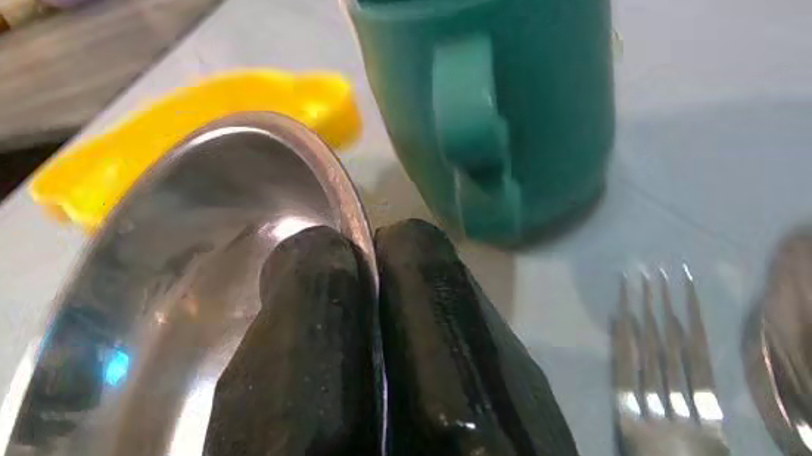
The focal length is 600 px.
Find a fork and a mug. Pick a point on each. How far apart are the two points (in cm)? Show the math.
Fork: pixel (672, 422), depth ≈ 13.8 cm
Mug: pixel (503, 68), depth ≈ 14.6 cm
Gap in the image plane ≈ 9.2 cm
Depth gap = 14.6 - 13.8 = 0.8 cm
Distance = √(gap in the image plane² + depth gap²) = √(9.2² + 0.8²) = 9.2 cm
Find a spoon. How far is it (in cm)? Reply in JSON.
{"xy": [786, 363], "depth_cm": 14.0}
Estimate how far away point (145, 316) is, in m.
0.192
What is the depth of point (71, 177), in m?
0.259
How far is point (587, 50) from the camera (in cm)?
15.6
